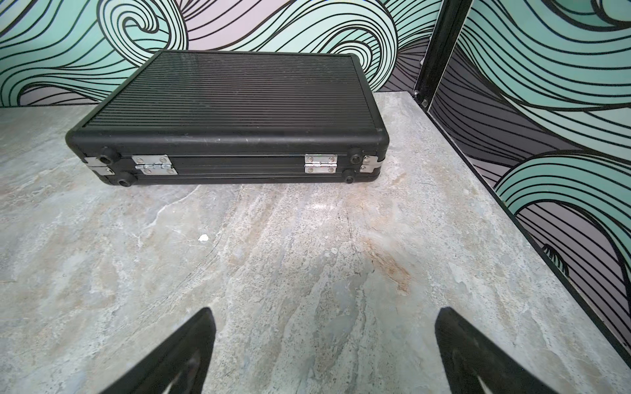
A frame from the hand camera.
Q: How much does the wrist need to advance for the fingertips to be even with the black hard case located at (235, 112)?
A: 0.175 m.
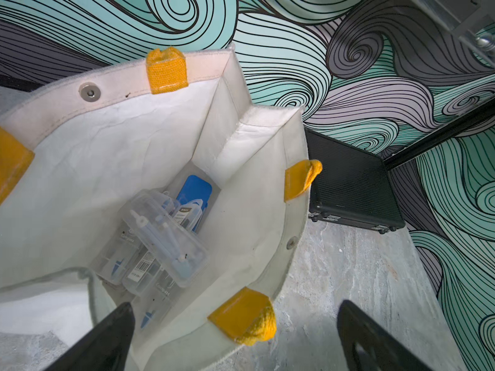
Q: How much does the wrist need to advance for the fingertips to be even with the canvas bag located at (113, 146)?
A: 0.152 m.
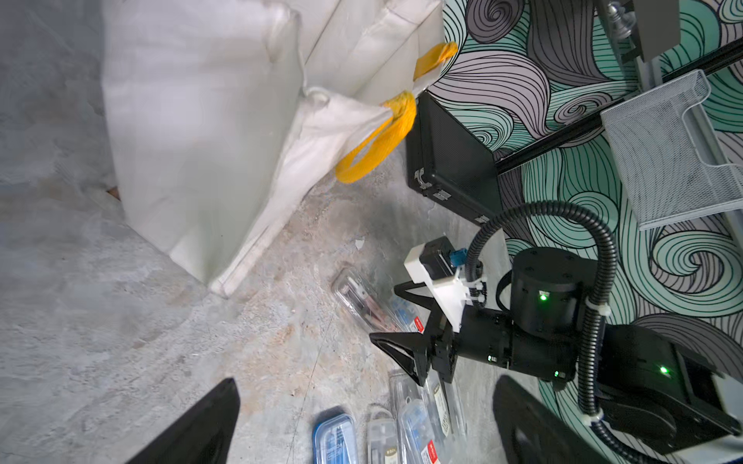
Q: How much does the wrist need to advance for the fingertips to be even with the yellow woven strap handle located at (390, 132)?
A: 0.121 m.
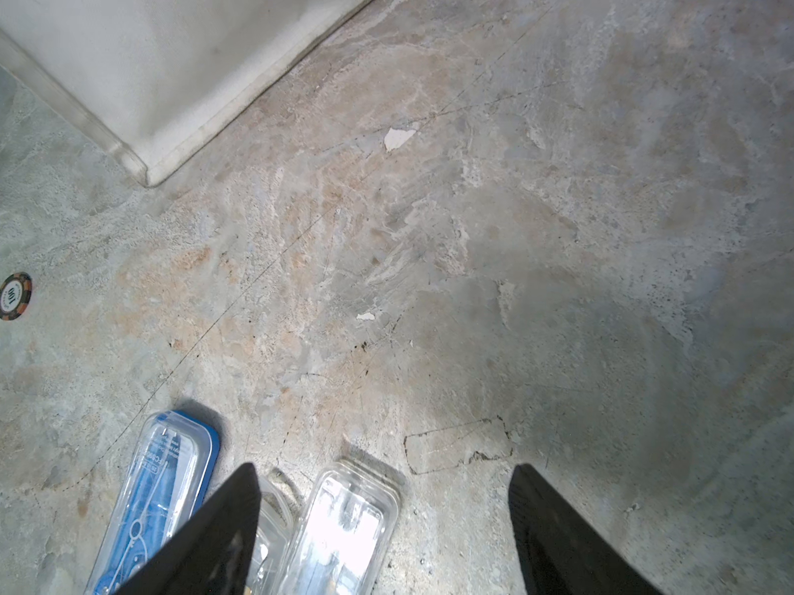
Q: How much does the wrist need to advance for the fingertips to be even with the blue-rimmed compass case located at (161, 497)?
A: 0.064 m.
